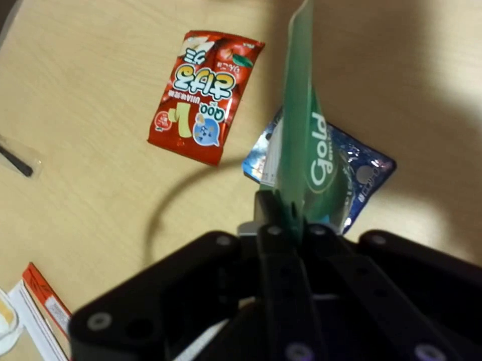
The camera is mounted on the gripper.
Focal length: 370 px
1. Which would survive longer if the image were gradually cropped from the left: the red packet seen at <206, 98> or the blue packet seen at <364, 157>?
The blue packet.
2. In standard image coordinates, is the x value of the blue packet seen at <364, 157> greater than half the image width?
Yes.
